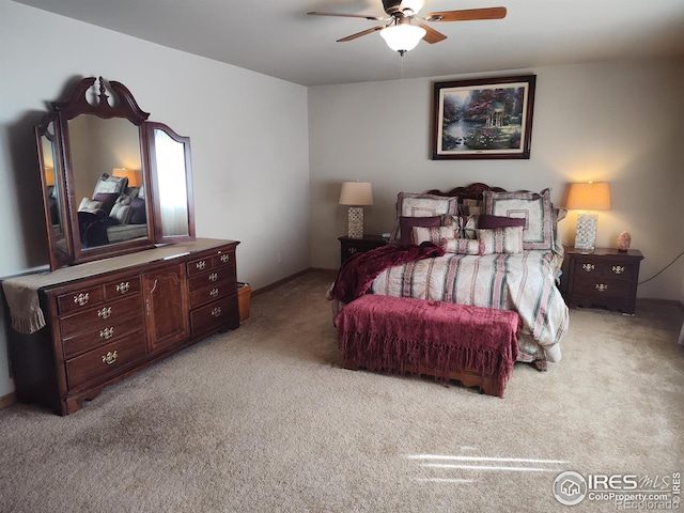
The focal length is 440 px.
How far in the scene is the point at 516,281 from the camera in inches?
125

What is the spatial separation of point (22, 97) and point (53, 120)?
0.24 meters

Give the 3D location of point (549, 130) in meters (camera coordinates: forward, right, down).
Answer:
(4.76, 2.26, -1.36)

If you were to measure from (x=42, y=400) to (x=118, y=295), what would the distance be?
2.47ft

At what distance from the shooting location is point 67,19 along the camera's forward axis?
294 cm

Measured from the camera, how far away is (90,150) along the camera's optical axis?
2.96 metres

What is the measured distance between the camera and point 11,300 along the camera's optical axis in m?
2.52

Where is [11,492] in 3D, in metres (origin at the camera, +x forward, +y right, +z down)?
(2.01, -1.51, 1.08)

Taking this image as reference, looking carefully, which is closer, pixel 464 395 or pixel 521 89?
pixel 464 395

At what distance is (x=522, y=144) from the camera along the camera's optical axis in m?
4.86

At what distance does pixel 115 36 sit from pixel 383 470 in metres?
3.47

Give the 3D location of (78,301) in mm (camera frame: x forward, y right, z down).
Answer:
(2602, -1563, 270)

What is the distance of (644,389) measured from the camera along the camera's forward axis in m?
2.86

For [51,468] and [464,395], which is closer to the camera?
[51,468]

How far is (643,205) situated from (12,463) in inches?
217

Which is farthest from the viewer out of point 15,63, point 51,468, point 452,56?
point 452,56

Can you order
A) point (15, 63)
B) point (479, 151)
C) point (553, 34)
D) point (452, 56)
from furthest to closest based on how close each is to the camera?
point (479, 151) → point (452, 56) → point (553, 34) → point (15, 63)

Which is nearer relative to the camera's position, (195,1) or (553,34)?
(195,1)

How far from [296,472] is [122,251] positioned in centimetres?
210

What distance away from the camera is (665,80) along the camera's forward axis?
428cm

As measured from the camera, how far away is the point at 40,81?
280 cm

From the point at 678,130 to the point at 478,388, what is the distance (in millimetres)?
3493

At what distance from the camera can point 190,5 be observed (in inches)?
110
